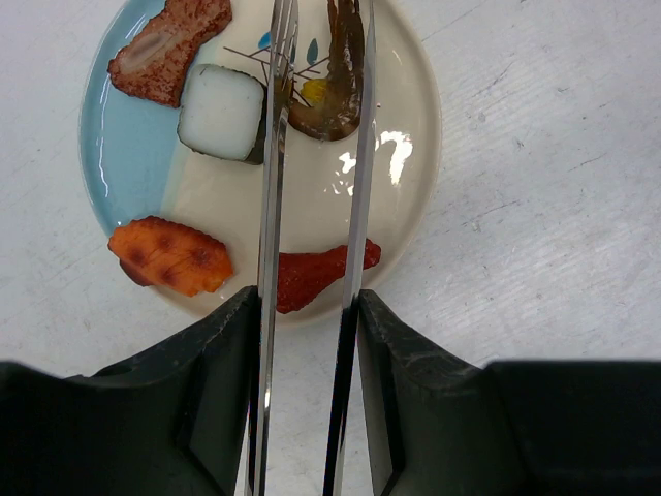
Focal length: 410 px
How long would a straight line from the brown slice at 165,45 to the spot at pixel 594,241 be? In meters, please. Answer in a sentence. The segment joining the brown slice at 165,45 and the spot at pixel 594,241 has a length of 0.249 meters.
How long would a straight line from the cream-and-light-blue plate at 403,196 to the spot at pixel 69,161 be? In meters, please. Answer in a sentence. The segment joining the cream-and-light-blue plate at 403,196 and the spot at pixel 69,161 has a length of 0.215 meters.
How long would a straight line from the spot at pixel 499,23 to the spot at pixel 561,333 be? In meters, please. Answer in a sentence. The segment joining the spot at pixel 499,23 and the spot at pixel 561,333 has a length of 0.163 meters.
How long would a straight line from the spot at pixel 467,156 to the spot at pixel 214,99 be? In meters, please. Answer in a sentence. The segment joining the spot at pixel 467,156 and the spot at pixel 214,99 has a length of 0.133 meters.
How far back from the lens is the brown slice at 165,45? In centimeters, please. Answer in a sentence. The camera sees the brown slice at 165,45 at a depth of 22.0 centimeters.
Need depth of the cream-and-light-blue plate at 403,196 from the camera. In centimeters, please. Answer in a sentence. The distance from the camera to the cream-and-light-blue plate at 403,196 is 21.3 centimeters.
